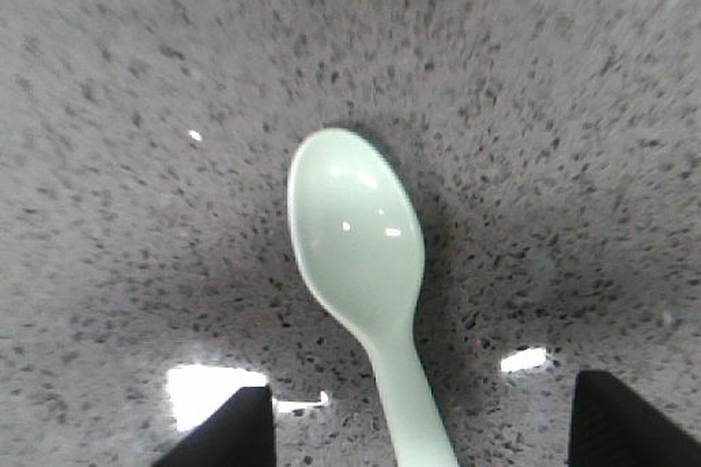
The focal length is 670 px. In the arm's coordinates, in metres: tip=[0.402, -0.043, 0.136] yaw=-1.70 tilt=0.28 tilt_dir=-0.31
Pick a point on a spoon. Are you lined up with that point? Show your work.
Spoon: at (361, 247)
Going straight down, the gripper lands at: (404, 344)
Offset right in the picture ~ -0.011 m
Offset up in the picture ~ 0.026 m
Picture right, in the arm's axes = (cos(yaw), sin(yaw)) = (cos(-1.70), sin(-1.70)) = (-0.129, -0.992)
Picture up, in the arm's axes = (-sin(yaw), cos(yaw)) = (0.992, -0.129)
Move = offset right * picture right + offset up * picture up = -0.011 * (-0.129, -0.992) + 0.026 * (0.992, -0.129) = (0.027, 0.008) m
Goal = tip + move = (0.402, -0.043) + (0.027, 0.008) = (0.429, -0.035) m
Length of the move = sqrt(0.027**2 + 0.008**2) = 0.028 m
Lined up (within 0.02 m)? 0.028 >= 0.02, so no
